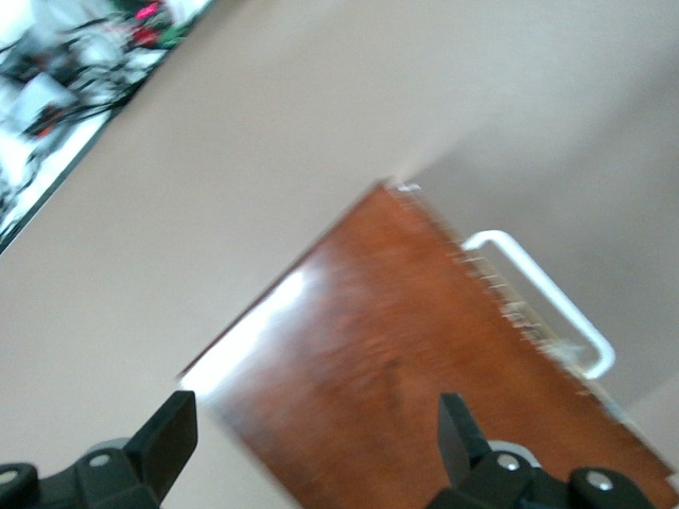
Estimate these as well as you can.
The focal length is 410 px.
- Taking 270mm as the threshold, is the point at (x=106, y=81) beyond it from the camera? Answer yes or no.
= Yes
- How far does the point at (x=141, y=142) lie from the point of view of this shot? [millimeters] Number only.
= 584
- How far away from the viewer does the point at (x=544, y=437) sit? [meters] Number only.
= 0.327
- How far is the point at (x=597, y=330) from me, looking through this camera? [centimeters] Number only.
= 51.1
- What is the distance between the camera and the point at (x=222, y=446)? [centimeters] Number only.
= 61.7
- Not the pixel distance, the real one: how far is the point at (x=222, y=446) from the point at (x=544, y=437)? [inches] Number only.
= 18.6
